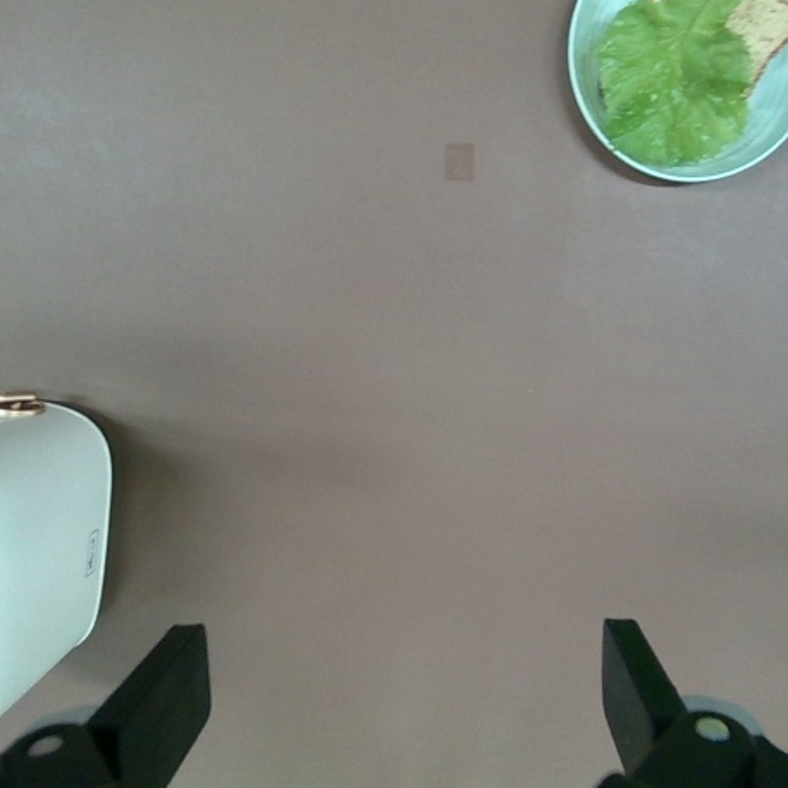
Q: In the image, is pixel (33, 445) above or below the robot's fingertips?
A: above
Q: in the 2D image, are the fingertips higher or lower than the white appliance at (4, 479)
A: lower
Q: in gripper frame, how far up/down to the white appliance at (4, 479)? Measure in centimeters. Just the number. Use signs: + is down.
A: 3.0
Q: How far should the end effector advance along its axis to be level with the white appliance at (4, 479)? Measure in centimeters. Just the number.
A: 28.8
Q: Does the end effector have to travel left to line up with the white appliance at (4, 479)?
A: yes
